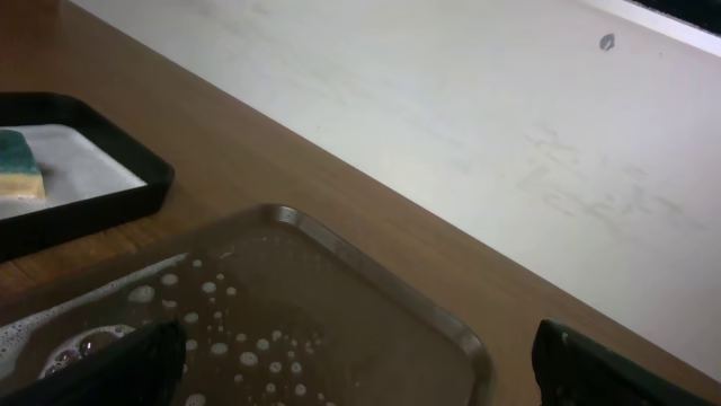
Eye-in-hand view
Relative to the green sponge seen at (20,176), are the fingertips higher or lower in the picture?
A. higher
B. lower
B

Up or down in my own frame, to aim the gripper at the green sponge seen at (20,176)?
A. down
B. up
A

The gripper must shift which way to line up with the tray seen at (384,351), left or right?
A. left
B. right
B

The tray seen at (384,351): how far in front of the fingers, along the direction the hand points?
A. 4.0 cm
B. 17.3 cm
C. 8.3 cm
B

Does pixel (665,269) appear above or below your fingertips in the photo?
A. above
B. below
A

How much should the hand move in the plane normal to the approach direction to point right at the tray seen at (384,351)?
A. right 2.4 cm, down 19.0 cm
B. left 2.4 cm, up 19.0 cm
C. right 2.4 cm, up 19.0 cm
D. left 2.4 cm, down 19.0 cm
A

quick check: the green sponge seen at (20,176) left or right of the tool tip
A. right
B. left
B

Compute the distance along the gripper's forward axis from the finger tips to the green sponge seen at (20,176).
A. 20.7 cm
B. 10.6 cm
A

